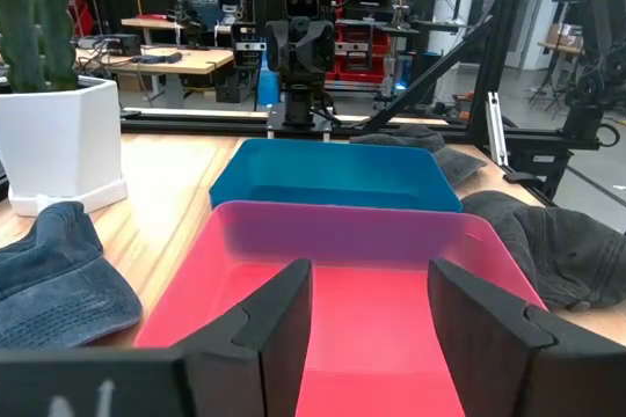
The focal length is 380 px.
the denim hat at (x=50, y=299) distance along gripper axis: 5.3 in.
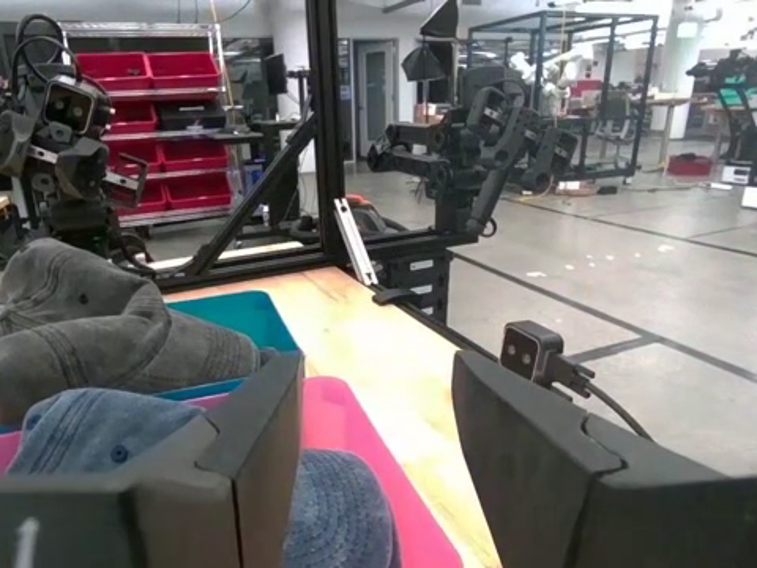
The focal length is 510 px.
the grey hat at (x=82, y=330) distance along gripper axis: 8.5 in.
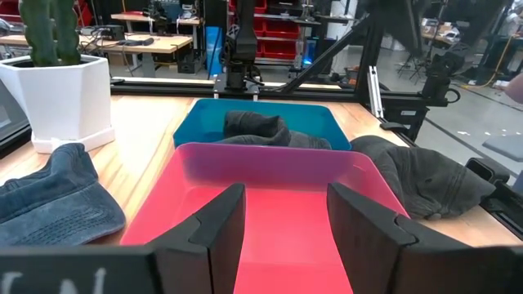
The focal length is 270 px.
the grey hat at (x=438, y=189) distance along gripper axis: 9.2 in.
